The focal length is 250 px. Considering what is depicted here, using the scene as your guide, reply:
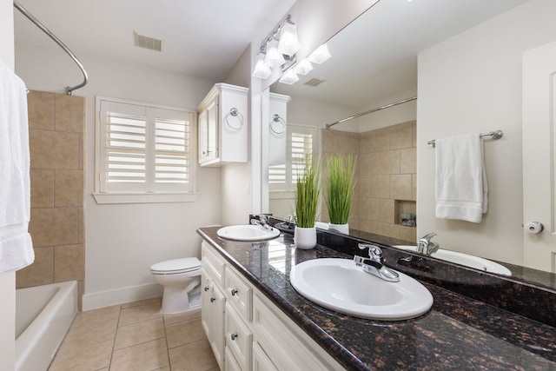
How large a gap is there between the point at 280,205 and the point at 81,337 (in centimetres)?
193

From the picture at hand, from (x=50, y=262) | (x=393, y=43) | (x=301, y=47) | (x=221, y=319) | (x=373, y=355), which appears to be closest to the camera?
(x=373, y=355)

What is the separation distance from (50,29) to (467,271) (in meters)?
3.18

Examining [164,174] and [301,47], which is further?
[164,174]

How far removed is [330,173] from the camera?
1.43 meters

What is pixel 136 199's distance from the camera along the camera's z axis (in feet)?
8.72

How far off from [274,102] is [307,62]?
50 centimetres

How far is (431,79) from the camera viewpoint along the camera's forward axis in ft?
3.25

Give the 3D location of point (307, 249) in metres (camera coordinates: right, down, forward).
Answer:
(0.17, 0.37, 1.42)

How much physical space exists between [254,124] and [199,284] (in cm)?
175

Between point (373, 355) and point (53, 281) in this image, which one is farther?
point (53, 281)

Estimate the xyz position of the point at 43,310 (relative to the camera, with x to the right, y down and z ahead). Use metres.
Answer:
(-1.76, 0.94, 1.87)

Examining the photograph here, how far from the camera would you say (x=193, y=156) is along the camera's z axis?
2947mm

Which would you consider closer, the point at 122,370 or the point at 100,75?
the point at 122,370

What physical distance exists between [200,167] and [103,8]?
5.31 ft

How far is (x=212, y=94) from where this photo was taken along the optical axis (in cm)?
236

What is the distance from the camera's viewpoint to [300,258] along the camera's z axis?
1.27 meters

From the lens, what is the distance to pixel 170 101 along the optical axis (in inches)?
111

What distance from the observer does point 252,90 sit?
229 cm

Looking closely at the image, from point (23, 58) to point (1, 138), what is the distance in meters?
2.10

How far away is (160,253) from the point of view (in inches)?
110

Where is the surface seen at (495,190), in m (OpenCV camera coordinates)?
(0.70, 0.02, 0.81)

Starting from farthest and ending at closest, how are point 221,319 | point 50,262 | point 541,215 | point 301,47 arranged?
point 50,262, point 301,47, point 221,319, point 541,215
